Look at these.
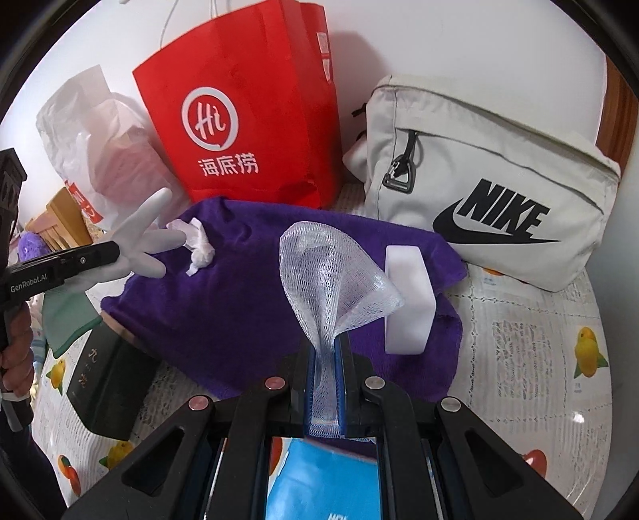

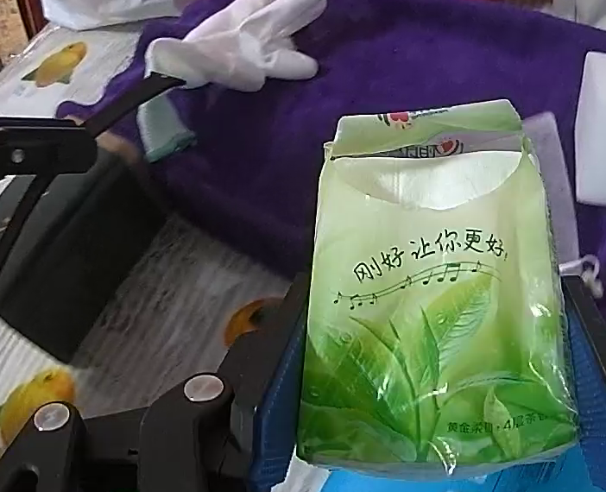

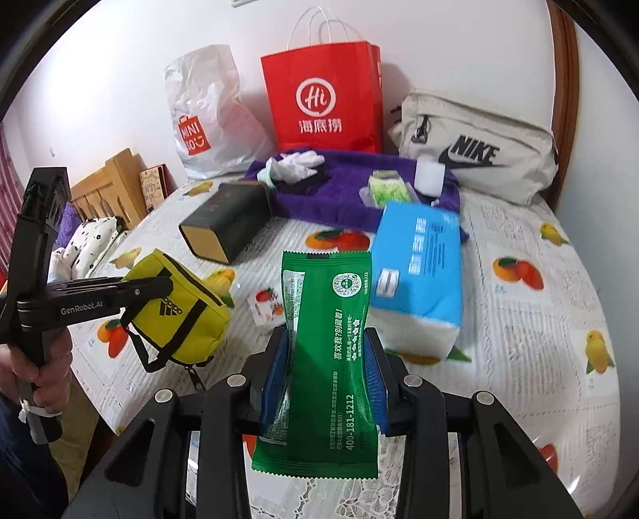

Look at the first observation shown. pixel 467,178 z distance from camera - 187 millimetres.
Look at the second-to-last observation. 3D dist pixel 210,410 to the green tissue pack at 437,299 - 47 millimetres.
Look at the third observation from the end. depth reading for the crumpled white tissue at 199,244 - 284 millimetres.
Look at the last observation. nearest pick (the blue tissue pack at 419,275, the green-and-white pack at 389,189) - The blue tissue pack.
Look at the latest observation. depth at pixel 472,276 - 253 millimetres.
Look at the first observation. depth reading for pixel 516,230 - 183 millimetres.
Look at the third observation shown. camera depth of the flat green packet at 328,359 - 111 millimetres.
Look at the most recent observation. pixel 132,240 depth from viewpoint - 400 millimetres.
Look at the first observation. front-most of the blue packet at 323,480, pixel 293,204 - The blue packet at 323,480.
